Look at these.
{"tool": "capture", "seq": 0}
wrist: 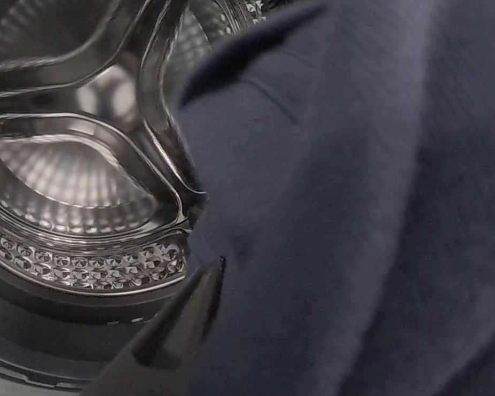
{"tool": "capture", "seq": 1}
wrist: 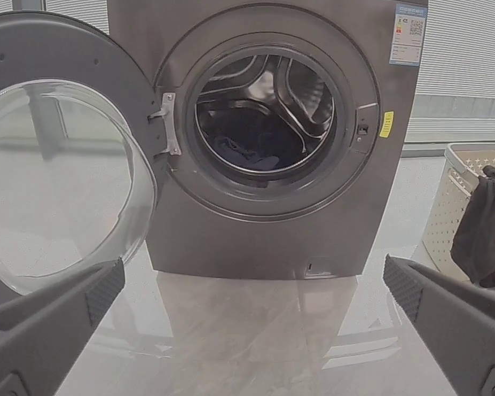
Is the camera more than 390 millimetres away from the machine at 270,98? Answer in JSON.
{"result": true}
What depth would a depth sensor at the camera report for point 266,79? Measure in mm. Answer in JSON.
{"result_mm": 711}
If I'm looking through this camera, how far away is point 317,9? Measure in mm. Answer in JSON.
{"result_mm": 372}
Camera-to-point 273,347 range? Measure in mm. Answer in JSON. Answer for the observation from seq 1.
{"result_mm": 644}
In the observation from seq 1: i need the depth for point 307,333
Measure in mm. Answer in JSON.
{"result_mm": 670}
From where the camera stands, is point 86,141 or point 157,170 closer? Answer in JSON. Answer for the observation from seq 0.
{"result": "point 86,141"}
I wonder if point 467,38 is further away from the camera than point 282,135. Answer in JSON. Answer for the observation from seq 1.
{"result": true}
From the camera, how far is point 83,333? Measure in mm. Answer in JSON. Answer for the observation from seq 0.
{"result_mm": 179}
